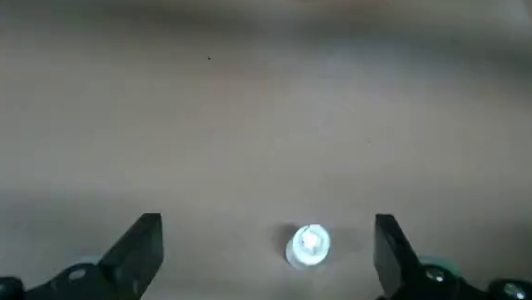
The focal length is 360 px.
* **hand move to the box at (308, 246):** 21 mm right, 98 mm down and 156 mm forward
